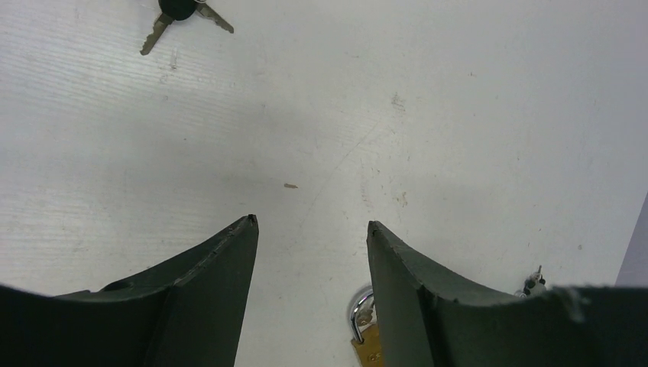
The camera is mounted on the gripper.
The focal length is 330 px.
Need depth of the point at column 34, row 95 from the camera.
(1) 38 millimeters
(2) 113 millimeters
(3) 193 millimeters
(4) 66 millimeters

3

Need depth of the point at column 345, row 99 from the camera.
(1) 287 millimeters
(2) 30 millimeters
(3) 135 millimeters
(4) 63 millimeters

1

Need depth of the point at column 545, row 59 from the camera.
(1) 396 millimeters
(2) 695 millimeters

1

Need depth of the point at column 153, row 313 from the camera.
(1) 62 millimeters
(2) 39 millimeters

1

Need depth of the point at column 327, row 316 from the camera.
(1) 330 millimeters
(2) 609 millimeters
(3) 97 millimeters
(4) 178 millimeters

1

